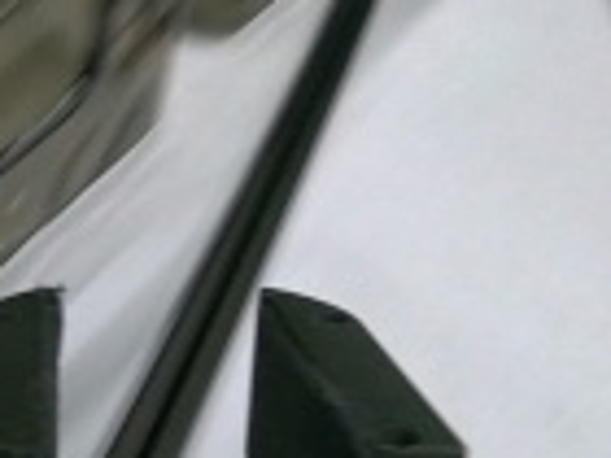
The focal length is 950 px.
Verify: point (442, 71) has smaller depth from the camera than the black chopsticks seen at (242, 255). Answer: No
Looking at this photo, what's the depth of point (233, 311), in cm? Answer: About 18.4 cm
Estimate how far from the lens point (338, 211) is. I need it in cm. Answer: About 20.6 cm
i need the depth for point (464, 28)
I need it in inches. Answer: About 10.0 in
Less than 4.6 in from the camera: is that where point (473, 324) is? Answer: No
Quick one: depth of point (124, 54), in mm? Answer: About 167 mm
